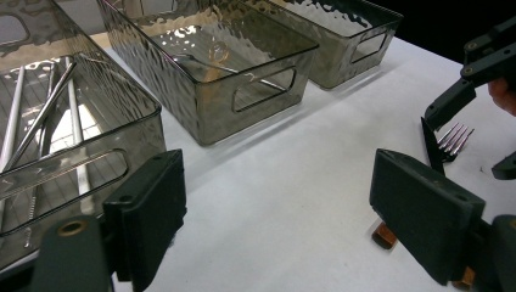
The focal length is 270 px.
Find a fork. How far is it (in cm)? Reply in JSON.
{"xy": [452, 141], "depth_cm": 31.3}
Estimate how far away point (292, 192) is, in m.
0.24
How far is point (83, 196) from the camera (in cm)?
18.3
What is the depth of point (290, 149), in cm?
28.0
